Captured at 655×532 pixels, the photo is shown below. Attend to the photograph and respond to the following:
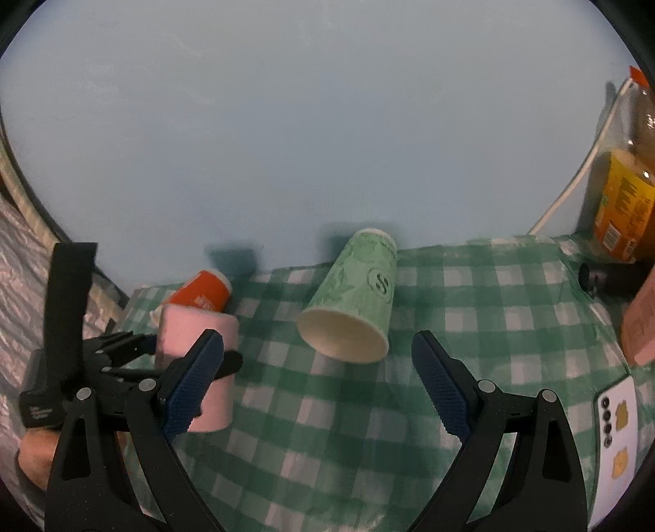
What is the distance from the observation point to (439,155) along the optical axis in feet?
0.71

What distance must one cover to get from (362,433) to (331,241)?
0.23 meters

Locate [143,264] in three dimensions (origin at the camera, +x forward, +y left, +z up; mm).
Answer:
(443, 368, 4)

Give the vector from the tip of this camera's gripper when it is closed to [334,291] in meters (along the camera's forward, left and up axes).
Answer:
(0.081, -0.012, 0.016)

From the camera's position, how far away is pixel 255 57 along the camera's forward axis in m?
0.17

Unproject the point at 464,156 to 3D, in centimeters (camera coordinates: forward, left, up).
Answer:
(21.0, -15.0, 11.3)

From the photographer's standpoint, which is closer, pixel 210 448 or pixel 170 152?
pixel 210 448

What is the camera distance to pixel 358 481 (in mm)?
156

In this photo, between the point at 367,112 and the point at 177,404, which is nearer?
the point at 177,404

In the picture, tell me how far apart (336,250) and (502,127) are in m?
0.26

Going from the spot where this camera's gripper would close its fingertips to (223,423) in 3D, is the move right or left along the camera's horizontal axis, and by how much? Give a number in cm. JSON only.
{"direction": "left", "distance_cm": 7.9}

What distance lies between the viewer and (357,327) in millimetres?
216

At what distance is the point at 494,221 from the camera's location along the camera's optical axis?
0.835 feet

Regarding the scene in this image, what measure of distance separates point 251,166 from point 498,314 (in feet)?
1.03

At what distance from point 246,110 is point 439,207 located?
0.767 feet

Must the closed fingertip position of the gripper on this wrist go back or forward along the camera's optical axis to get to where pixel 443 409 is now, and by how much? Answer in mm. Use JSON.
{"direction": "back", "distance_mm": 57}

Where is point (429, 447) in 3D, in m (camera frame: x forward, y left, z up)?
(0.159, -0.094, -0.154)

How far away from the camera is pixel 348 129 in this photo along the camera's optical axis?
8.56 inches

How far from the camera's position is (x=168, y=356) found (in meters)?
0.16

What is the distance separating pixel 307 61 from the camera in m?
0.17

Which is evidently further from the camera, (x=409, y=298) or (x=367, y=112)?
(x=409, y=298)

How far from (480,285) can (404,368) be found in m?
0.13

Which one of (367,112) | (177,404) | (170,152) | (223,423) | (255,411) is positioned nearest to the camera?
(177,404)

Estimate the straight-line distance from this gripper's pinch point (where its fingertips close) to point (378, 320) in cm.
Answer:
8.1

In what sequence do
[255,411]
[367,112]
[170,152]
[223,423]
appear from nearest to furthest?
[223,423] → [367,112] → [255,411] → [170,152]

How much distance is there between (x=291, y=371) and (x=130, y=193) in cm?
35.8

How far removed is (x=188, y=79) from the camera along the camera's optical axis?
0.606ft
